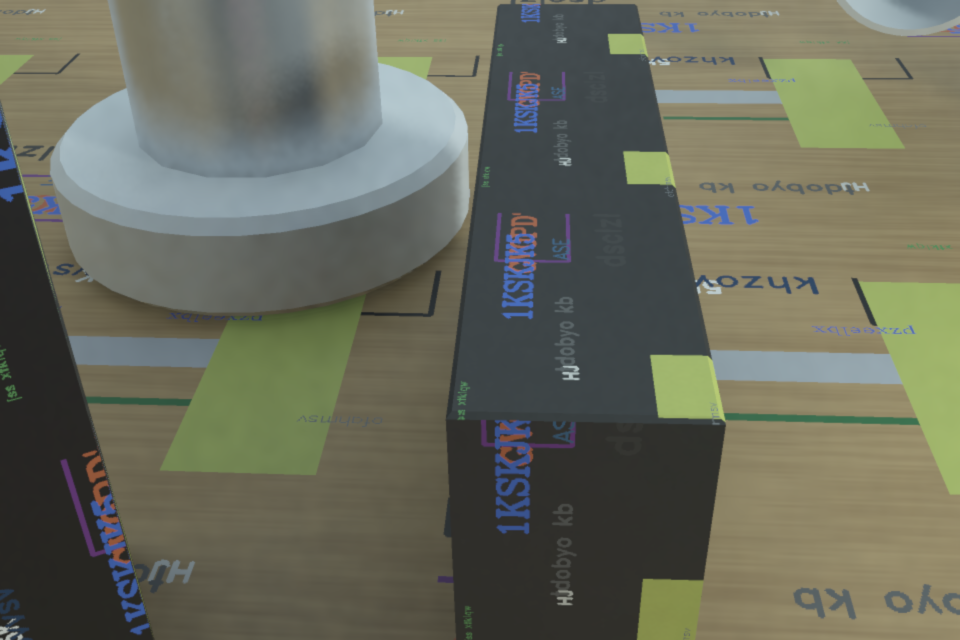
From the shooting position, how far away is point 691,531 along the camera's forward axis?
0.153 meters

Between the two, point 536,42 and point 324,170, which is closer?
point 536,42

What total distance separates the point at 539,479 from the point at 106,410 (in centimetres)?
18.4

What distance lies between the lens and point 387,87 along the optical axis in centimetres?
39.4

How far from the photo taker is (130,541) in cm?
25.4

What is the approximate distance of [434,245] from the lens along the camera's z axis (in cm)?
35.2

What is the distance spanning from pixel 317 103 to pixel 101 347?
0.324ft

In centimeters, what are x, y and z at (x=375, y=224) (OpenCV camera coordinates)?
(-3.2, -2.9, 32.7)

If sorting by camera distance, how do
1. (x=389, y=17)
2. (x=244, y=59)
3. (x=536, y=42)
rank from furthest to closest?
(x=389, y=17)
(x=244, y=59)
(x=536, y=42)

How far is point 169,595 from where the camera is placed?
0.240 meters

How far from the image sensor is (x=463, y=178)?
0.365m

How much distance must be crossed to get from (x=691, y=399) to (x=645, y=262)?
1.42 inches

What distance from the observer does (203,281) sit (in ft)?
1.056

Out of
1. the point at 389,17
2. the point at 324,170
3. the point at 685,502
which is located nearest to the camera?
the point at 685,502

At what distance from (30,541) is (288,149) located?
0.197m

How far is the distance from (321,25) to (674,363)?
206mm

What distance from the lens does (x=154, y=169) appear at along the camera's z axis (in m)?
0.341

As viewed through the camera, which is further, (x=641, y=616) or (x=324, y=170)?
(x=324, y=170)

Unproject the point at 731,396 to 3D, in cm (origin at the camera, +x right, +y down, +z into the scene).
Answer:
(7.0, 2.1, 29.6)

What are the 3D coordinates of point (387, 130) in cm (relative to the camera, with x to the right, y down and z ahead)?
(-3.1, -6.4, 36.3)

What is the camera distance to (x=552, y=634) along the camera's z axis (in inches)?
6.60

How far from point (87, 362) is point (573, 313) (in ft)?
0.656
